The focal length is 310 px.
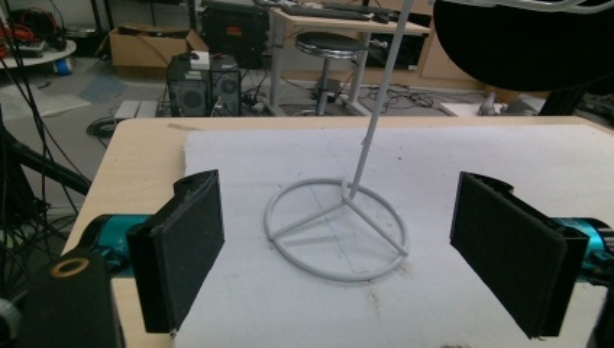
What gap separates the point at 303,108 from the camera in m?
2.18

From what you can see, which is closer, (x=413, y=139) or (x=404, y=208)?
(x=404, y=208)

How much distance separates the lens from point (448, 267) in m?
0.28

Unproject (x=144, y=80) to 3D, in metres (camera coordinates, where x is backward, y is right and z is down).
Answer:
(-2.279, -1.181, -0.675)

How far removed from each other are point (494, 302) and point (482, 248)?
0.682 ft

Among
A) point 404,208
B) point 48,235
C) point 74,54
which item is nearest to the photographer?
point 404,208

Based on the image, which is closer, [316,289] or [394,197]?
[316,289]

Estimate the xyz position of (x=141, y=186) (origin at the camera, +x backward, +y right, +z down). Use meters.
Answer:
(-0.336, -0.177, 0.014)

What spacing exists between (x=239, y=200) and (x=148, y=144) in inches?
7.13

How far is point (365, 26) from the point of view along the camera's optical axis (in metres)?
1.48

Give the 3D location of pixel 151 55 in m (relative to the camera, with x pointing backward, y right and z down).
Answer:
(-2.221, -1.100, -0.834)

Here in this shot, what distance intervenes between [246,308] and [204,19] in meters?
2.77

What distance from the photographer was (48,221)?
42.34 inches

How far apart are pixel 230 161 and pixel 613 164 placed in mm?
604

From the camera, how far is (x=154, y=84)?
222.9cm

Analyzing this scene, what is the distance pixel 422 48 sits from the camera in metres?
3.01

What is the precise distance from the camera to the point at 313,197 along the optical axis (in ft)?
1.10

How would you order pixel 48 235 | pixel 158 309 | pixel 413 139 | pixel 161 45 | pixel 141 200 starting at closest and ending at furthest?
pixel 158 309
pixel 141 200
pixel 413 139
pixel 48 235
pixel 161 45

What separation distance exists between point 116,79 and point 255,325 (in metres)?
2.56

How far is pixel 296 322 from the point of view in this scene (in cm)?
21.5

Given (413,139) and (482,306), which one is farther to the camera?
(413,139)

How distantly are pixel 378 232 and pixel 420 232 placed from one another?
6.0cm

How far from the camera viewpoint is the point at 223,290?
9.02 inches
